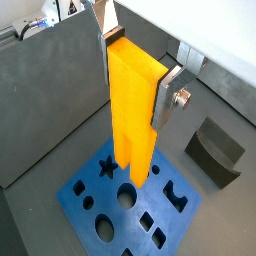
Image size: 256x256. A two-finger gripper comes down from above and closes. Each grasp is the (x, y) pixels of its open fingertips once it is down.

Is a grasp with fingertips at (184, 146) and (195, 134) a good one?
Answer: No

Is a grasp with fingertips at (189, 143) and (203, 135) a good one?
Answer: No

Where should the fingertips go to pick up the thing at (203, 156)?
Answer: [[212, 182], [213, 154]]

